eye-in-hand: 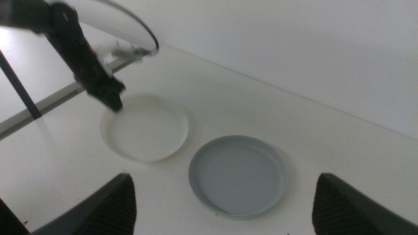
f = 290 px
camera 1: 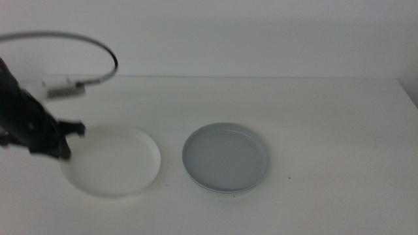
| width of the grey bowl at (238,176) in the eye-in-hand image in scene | 18.4 centimeters |
